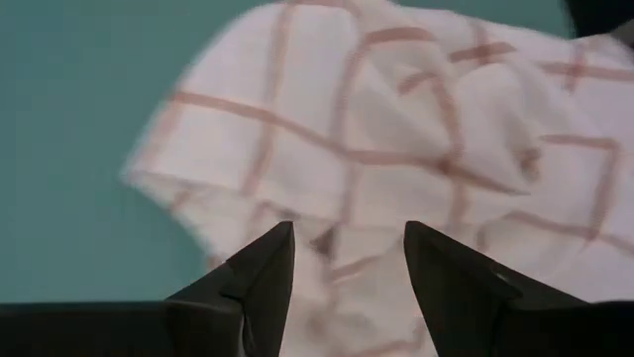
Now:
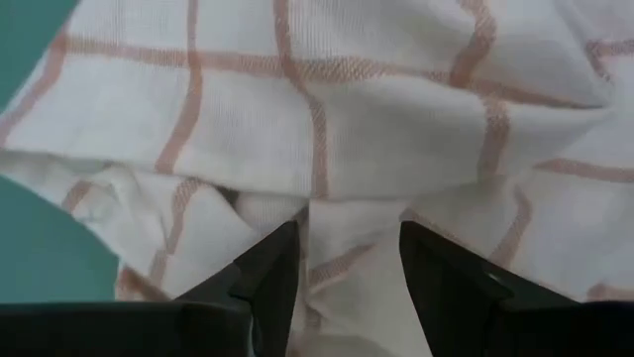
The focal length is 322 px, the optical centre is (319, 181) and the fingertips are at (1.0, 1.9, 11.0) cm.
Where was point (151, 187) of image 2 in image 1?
[233, 207]
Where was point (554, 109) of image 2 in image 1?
[498, 193]
